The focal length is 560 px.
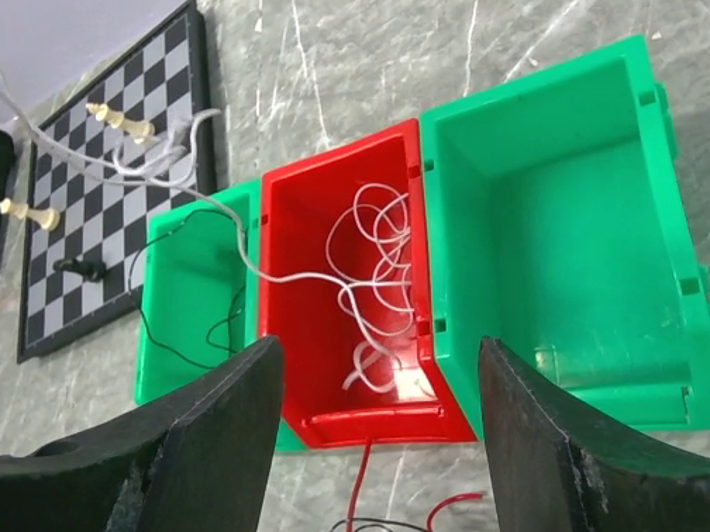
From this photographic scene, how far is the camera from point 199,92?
559 mm

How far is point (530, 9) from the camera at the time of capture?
0.382 meters

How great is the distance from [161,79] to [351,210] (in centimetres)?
32.9

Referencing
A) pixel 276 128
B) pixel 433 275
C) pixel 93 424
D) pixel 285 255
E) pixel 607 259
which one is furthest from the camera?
pixel 93 424

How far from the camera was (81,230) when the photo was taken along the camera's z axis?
2.042ft

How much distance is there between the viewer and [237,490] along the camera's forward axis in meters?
0.108

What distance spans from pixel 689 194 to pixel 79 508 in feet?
1.056

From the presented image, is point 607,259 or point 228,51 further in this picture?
point 228,51

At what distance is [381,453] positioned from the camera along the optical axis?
1.195ft

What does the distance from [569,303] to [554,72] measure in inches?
5.03

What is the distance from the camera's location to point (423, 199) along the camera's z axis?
0.979 ft

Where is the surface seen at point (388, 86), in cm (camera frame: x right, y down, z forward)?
(2.7, -14.2, 44.1)

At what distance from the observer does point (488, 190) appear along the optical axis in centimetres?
35.7

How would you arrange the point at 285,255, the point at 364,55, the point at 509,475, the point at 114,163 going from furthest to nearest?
the point at 114,163
the point at 364,55
the point at 285,255
the point at 509,475

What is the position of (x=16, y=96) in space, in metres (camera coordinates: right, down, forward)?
(-0.481, -0.241, 0.828)

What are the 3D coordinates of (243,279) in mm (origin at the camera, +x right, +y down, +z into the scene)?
(-94, 12, 478)

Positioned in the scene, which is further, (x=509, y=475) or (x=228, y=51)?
(x=228, y=51)

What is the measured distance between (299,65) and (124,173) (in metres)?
0.222

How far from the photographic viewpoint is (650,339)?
0.282 metres

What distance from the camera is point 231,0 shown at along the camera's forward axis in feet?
1.980

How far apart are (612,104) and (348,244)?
200 millimetres

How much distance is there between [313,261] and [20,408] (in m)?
0.465

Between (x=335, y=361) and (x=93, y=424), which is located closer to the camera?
(x=335, y=361)
